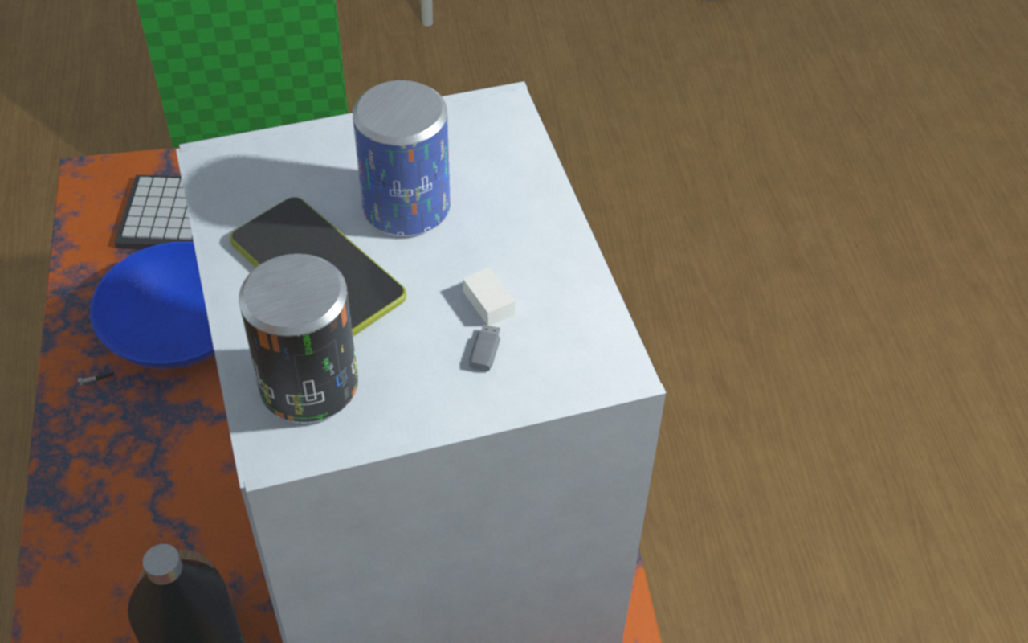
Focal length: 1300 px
Q1. Estimate how far from the lens the can at pixel column 299, row 337 is.
A1. 877mm from the camera.

Q2. So which is further, the plug at pixel column 485, row 348 or pixel column 695, row 224?
A2. Pixel column 695, row 224 is further.

Q3. Judging by depth only, is the bowl at pixel column 154, row 309 nearer to the viewer than pixel column 511, row 120?
A3. no

Q4. Find the depth of pixel column 629, row 75.
A4. Around 3158mm.

Q5. Give the depth of pixel column 506, row 570 relative to the camera.
A5. Close to 1119mm.

Q6. Where along the depth axis is pixel column 542, row 211, counting from the camera?
A6. Around 1098mm.

Q7. Seen from the camera, which is farther off, pixel column 118, row 315 or pixel column 466, row 444?
A7. That would be pixel column 118, row 315.

Q8. If I drew a straight line from the plug at pixel column 485, row 348 to the bowl at pixel column 154, row 309, how long would it be?
A8. Straight line: 811mm.

